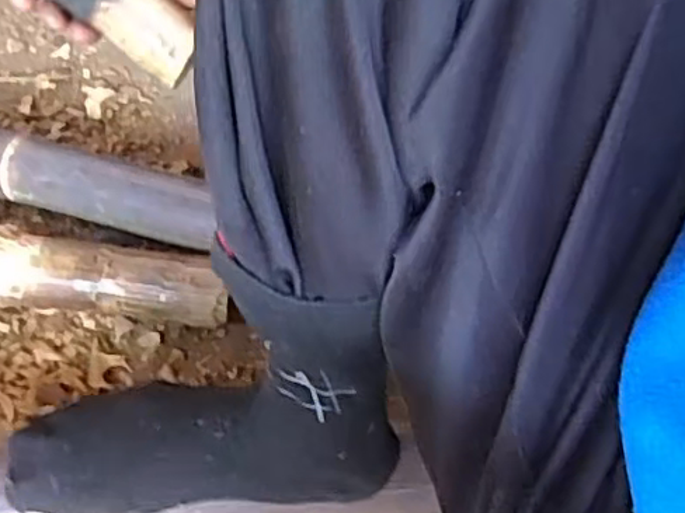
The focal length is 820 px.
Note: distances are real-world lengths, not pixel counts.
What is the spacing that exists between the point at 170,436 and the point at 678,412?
1.004 ft

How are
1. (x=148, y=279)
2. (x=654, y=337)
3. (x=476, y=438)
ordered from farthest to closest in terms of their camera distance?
(x=148, y=279), (x=476, y=438), (x=654, y=337)

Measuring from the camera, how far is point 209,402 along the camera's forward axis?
1.692 ft

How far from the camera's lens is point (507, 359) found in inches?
13.19

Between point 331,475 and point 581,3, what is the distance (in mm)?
344

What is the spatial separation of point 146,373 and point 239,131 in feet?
1.400

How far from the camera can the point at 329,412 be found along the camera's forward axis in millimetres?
451

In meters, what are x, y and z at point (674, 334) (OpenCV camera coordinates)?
(0.112, 0.026, 0.289)

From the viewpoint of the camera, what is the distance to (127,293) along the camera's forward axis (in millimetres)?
654

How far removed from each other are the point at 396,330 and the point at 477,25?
0.524ft

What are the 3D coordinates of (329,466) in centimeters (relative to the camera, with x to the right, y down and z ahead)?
(-0.9, 12.2, 48.5)

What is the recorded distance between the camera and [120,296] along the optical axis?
654 millimetres

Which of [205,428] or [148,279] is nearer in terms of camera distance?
[205,428]

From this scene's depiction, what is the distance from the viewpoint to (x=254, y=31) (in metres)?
0.255

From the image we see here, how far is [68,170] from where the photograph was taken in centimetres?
68.5

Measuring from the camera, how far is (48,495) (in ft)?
1.627

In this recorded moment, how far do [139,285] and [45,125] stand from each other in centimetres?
24.6

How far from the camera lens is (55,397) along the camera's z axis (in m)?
0.647

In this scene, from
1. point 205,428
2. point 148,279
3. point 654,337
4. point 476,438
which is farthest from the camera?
point 148,279

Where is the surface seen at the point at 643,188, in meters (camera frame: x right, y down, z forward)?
(0.103, -0.024, 0.292)

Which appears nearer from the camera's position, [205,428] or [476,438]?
[476,438]

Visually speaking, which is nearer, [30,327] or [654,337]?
[654,337]

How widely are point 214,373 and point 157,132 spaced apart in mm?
266
